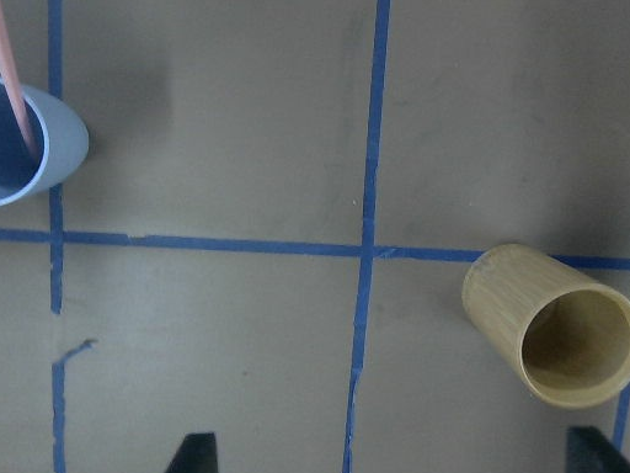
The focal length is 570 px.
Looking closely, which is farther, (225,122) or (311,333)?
(311,333)

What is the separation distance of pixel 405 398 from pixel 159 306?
220mm

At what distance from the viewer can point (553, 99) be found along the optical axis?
0.443m

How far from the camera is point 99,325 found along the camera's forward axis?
474 millimetres

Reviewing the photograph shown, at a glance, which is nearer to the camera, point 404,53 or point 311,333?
point 404,53

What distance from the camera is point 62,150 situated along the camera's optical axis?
374mm

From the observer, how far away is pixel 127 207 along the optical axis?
1.501 ft

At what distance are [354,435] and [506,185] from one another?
0.247m

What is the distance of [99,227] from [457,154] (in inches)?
11.37

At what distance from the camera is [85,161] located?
452 mm

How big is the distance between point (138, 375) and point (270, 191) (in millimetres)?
188

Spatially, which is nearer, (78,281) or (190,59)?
(190,59)

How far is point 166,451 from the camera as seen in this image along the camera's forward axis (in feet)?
1.622

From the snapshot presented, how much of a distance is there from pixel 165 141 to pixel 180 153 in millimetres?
14

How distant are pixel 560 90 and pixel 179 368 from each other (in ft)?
1.252

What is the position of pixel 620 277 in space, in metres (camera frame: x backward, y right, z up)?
(-0.468, 0.257, -0.035)

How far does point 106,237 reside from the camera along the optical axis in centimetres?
46.2

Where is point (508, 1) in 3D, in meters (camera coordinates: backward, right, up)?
(-0.430, 0.148, 0.179)

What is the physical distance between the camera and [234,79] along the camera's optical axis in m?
0.440

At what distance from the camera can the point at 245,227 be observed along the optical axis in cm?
46.0

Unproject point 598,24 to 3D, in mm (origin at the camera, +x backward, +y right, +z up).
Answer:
(-433, 220, 165)
